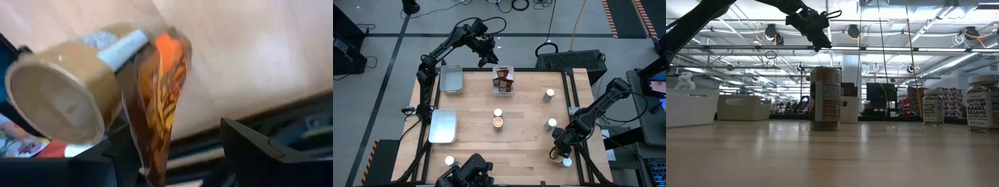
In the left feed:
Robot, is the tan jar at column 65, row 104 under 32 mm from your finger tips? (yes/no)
No
